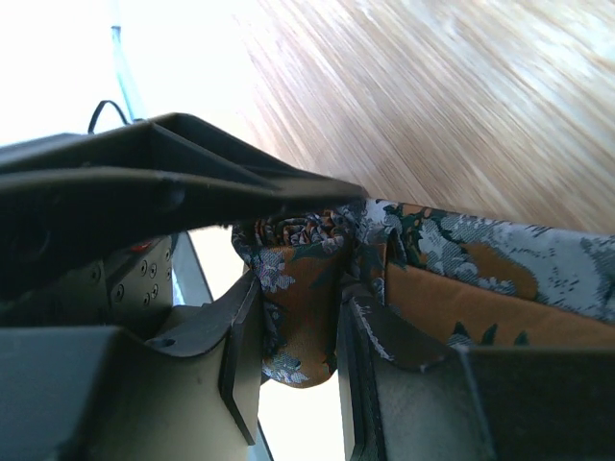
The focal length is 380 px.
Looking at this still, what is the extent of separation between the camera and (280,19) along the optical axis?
18.1cm

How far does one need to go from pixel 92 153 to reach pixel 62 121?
2.410 feet

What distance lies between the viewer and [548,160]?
91 mm

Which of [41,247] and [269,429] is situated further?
[269,429]

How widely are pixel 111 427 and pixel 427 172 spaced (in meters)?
0.109

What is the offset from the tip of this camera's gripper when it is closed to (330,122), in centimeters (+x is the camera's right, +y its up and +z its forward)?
(1.2, 6.5, 1.3)

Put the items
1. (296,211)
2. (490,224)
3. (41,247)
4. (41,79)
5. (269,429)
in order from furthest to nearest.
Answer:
(41,79)
(269,429)
(296,211)
(490,224)
(41,247)

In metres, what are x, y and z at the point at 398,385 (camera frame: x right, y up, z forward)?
(0.014, -0.025, 0.060)

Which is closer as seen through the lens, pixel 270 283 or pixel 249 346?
pixel 249 346

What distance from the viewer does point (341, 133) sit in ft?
0.514

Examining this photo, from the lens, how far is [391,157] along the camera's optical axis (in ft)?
0.443

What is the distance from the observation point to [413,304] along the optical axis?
11.9cm

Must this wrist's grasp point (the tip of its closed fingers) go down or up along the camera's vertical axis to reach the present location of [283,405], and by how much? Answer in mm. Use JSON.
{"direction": "down", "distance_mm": 106}

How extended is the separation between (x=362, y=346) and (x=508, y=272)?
4.2 cm

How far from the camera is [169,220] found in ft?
0.318

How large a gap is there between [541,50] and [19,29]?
0.713 metres

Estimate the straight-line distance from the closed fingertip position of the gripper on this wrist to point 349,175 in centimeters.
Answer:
4.6

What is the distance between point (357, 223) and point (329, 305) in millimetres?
32

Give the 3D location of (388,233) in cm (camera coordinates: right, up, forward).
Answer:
(2.7, -0.1, 12.6)

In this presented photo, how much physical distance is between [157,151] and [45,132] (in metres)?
0.724

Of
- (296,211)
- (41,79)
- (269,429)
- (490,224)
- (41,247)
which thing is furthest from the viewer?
(41,79)

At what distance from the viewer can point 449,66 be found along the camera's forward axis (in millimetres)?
109

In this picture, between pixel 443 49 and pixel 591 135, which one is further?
pixel 443 49

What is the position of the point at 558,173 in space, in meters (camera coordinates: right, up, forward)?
(0.060, 0.014, 0.089)

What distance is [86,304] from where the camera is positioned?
109 mm

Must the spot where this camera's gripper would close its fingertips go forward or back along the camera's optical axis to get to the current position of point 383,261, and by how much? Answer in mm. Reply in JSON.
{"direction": "back", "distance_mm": 24}

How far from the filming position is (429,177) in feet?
0.402
